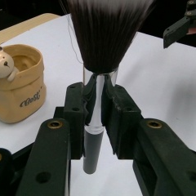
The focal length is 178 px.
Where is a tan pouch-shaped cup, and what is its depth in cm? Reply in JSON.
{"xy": [13, 83], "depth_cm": 20.1}
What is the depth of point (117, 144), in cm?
8.5
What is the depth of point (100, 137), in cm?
10.9
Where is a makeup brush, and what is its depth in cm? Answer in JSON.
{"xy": [99, 37], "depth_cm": 6.8}
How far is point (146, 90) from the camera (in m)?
0.316
